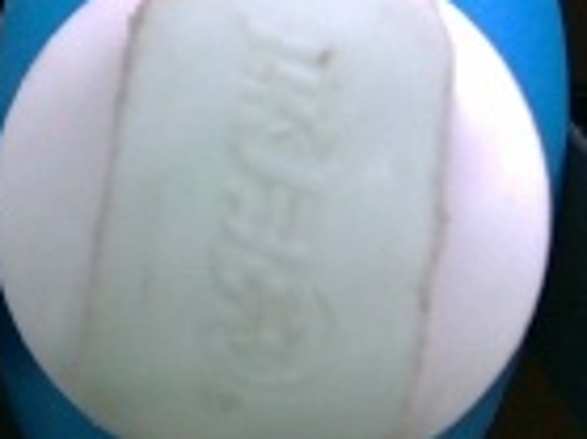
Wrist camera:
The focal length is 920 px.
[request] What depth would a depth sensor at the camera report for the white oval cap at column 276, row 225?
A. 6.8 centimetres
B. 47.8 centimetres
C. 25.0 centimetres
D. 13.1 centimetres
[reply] A
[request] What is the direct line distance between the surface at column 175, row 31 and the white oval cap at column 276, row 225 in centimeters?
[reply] 1.6 centimetres
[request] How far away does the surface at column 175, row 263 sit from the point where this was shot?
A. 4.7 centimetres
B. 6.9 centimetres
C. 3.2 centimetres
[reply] B
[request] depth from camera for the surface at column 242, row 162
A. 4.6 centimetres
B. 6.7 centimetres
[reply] B
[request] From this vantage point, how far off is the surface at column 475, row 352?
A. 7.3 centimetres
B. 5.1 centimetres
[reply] A
